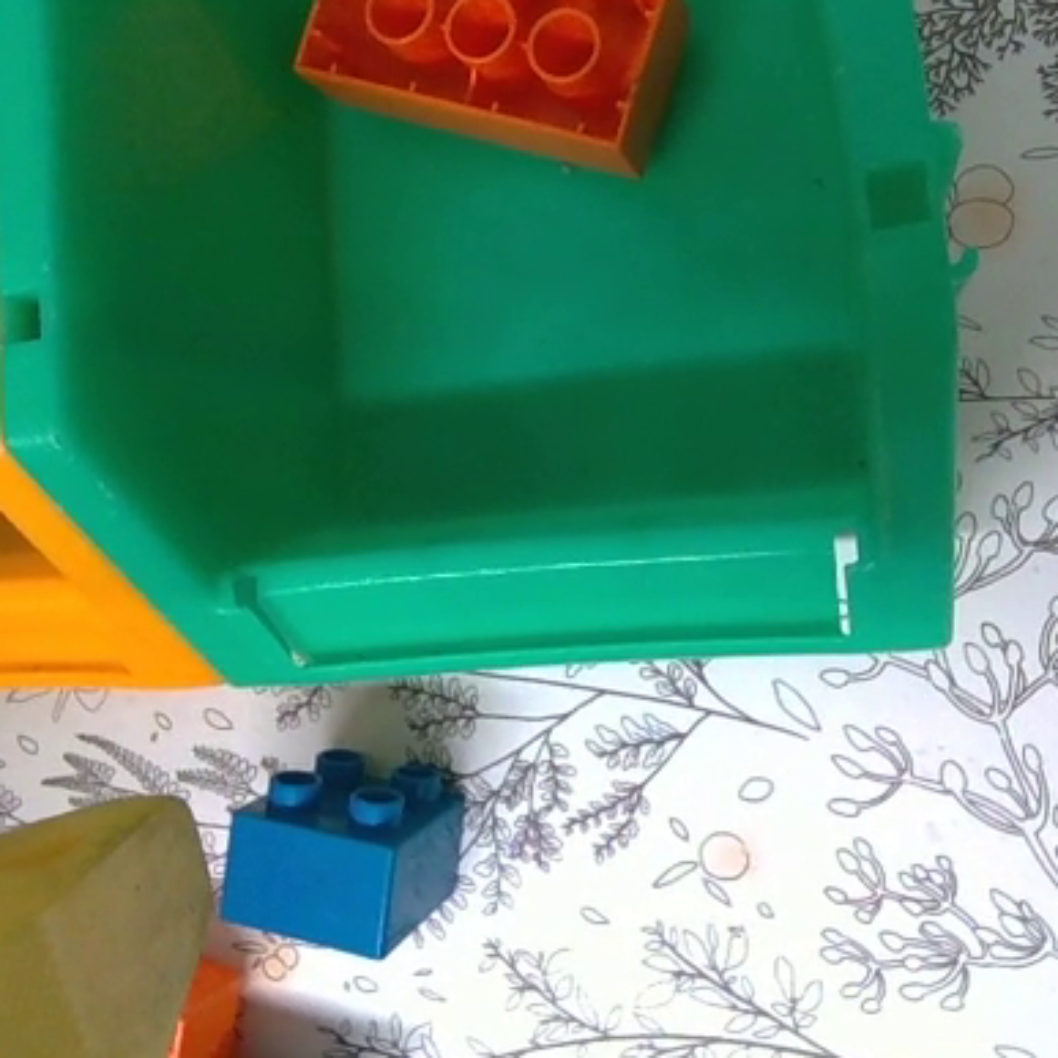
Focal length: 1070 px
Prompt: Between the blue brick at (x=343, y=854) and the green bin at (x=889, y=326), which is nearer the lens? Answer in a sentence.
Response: The green bin is in front.

